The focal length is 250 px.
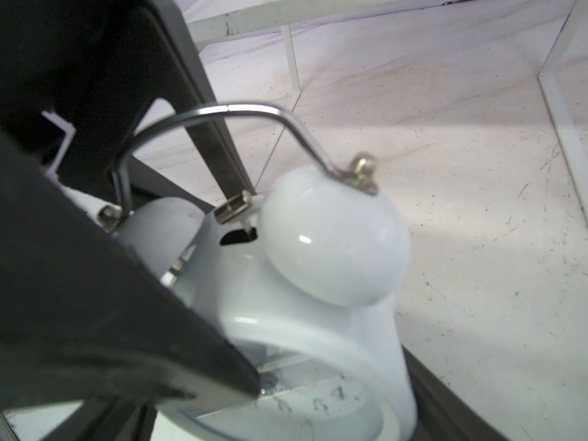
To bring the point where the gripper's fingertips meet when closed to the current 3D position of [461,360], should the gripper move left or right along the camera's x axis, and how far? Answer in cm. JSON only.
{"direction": "right", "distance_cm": 11.2}

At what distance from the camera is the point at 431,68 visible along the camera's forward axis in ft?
1.15

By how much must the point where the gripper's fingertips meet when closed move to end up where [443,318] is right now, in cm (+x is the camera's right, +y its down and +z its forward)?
(11.0, 1.3, 8.6)

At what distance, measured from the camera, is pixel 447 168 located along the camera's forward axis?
252 mm

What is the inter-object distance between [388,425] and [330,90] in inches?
15.23

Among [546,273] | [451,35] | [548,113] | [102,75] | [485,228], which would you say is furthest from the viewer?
[451,35]

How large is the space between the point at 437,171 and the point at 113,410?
280mm

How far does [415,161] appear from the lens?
0.871 ft

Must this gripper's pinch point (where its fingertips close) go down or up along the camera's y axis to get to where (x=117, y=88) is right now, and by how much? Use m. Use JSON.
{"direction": "up", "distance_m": 0.085}

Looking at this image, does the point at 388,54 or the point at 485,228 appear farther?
the point at 388,54

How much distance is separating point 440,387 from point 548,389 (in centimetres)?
14.1

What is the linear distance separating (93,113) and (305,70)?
0.42 metres

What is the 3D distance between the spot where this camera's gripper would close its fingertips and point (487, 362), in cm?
14.7

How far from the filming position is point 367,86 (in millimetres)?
360

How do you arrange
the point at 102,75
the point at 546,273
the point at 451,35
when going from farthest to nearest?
the point at 451,35
the point at 546,273
the point at 102,75

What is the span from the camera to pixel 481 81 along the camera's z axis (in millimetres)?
314

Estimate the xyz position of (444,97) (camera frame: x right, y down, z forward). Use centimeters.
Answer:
(17.6, -13.6, 31.2)

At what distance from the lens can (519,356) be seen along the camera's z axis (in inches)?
6.46

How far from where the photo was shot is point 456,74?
0.33 meters

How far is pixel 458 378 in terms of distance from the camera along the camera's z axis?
16.3cm

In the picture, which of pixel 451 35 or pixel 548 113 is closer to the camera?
pixel 548 113

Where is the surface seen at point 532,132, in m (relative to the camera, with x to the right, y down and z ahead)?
(0.222, -0.077, 0.257)

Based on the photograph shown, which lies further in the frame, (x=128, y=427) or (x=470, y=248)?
(x=470, y=248)

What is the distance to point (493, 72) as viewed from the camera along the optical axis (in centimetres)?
31.9

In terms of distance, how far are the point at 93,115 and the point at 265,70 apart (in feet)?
1.51

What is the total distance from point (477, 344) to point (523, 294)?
47mm

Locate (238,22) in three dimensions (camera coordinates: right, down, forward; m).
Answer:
(-0.033, -0.109, 0.141)
